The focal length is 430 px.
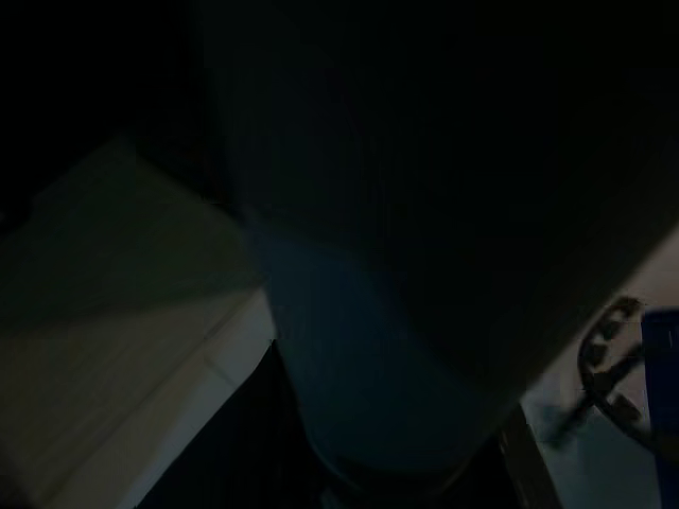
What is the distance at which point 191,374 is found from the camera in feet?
2.895

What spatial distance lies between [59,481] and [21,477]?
92mm

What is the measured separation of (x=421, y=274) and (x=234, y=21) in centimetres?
3.3

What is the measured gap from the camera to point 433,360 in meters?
0.052

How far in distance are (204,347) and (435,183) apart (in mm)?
953

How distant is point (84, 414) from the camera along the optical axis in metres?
0.882

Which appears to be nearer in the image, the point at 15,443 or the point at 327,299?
the point at 327,299

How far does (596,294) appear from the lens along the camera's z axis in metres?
0.053

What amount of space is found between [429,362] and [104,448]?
3.214ft

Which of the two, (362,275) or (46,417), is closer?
(362,275)

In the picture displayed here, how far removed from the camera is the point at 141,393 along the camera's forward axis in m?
0.880

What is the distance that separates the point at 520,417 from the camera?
64mm

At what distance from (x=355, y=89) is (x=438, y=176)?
0.46 inches

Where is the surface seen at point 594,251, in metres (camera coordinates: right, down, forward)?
(0.029, 0.000, 0.047)

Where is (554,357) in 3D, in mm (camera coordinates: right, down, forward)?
(31, 15, 60)

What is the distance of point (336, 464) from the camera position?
65 millimetres

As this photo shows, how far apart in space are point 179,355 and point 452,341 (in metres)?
0.964

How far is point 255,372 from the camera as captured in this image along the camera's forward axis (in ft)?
0.228

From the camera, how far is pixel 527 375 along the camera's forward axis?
0.059 metres

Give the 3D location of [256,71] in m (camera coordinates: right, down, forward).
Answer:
(-0.009, -0.019, 0.045)
